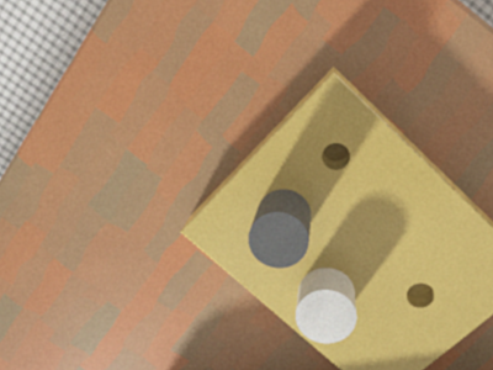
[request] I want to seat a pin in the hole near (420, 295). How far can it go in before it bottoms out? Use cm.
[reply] 0.8
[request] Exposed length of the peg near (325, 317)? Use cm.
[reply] 1.6
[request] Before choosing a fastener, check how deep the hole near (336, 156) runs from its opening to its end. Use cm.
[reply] 1.2
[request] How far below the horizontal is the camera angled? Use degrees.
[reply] 69
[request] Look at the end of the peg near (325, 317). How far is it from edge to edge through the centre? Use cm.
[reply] 2.1
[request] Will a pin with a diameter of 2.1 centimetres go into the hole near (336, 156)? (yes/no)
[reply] No.
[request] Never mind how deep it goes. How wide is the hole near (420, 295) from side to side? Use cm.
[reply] 1.1
